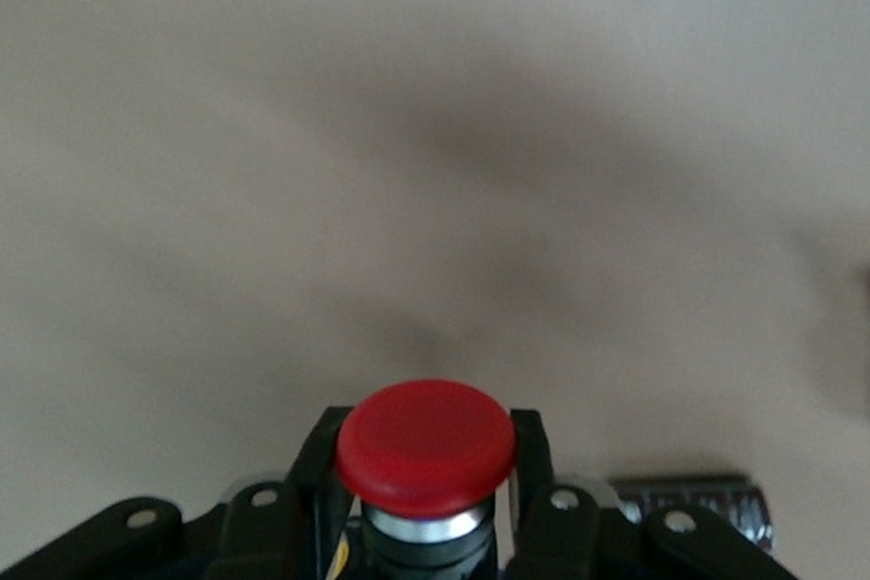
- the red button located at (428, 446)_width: 3 cm
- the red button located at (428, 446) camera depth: 13 cm
